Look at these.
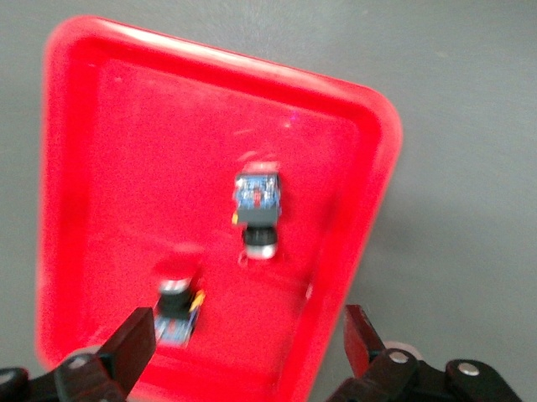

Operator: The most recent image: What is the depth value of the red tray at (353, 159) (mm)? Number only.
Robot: 257
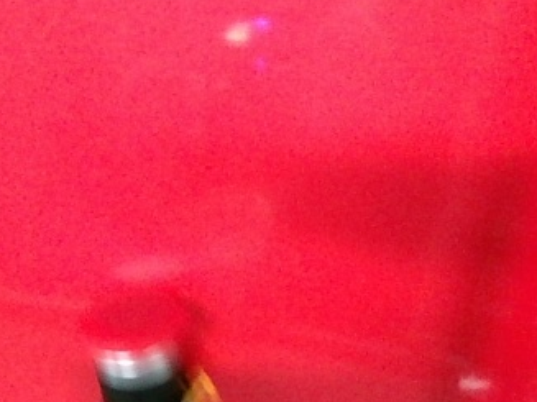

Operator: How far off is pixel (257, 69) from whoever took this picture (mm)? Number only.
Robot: 199
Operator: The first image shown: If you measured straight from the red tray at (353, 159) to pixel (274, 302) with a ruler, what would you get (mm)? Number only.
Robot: 147
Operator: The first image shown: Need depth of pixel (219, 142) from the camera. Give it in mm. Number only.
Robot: 263
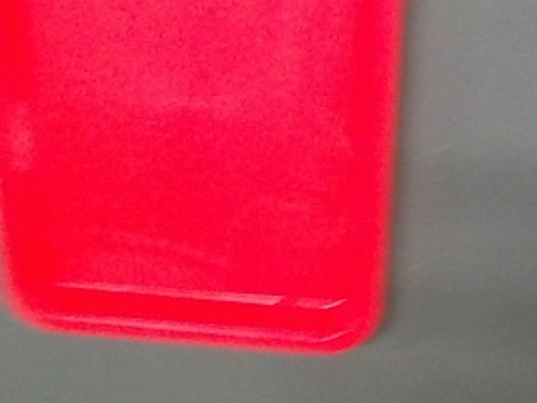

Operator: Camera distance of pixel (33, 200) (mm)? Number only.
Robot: 546
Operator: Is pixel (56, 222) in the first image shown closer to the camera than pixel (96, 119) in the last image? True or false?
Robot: True.
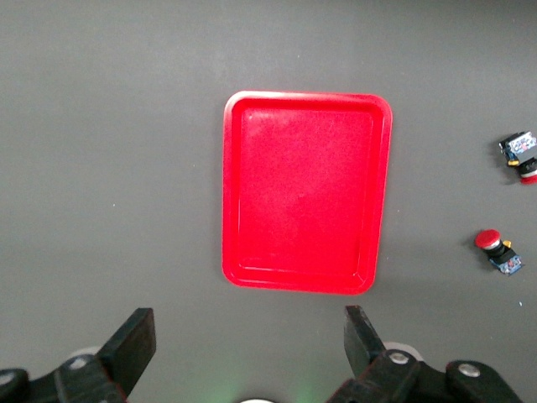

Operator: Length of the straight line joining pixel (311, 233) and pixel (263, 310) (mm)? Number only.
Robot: 174
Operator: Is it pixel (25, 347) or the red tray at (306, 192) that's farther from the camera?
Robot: pixel (25, 347)
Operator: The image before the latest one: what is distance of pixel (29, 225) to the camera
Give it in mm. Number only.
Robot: 552
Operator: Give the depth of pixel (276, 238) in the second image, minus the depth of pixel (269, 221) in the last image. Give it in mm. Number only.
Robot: -360
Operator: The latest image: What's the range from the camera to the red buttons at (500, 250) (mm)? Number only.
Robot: 519
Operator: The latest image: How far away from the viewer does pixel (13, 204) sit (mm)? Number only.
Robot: 608
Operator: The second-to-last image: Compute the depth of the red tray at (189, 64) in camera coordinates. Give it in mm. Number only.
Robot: 498
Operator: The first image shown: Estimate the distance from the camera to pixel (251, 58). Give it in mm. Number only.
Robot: 223
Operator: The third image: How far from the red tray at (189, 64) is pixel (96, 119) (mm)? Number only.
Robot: 77
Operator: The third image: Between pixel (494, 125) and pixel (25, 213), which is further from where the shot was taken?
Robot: pixel (25, 213)
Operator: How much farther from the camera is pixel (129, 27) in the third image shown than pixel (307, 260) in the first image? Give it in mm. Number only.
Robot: 212
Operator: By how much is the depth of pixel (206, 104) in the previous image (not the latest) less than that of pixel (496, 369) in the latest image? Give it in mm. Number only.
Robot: 85
